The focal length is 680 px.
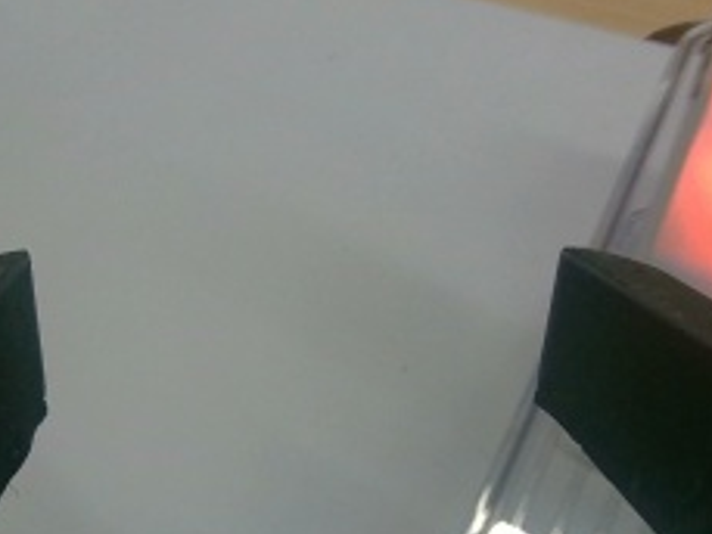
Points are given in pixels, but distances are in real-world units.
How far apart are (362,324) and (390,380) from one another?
0.02 meters

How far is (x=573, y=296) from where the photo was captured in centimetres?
10.1

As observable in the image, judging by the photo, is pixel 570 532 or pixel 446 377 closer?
pixel 570 532

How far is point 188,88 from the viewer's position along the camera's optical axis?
0.29 m

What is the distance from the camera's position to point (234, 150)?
272 mm

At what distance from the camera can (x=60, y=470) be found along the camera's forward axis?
0.20m

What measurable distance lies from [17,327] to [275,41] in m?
0.24

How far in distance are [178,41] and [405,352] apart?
0.19 meters

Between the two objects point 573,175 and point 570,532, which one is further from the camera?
point 573,175

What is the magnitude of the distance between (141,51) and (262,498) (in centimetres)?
21.9

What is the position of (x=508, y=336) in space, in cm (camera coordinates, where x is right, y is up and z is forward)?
(4.6, -2.2, 21.8)

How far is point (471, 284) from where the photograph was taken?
22.9 cm

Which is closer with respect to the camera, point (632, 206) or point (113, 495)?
point (113, 495)

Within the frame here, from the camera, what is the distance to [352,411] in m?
0.21

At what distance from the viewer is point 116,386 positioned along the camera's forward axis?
220 mm

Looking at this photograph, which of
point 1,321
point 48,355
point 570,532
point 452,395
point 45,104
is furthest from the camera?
point 45,104

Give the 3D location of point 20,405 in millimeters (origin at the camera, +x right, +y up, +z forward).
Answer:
(-46, -19, 85)

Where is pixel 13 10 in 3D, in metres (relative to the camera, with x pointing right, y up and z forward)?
(-0.182, 0.138, 0.342)

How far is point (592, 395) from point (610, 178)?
0.16 metres

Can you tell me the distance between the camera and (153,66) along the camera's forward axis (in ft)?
1.00

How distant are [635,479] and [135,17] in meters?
0.32

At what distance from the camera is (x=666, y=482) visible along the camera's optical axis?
3.35 inches

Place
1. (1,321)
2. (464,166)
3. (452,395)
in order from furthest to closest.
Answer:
(464,166) > (452,395) > (1,321)
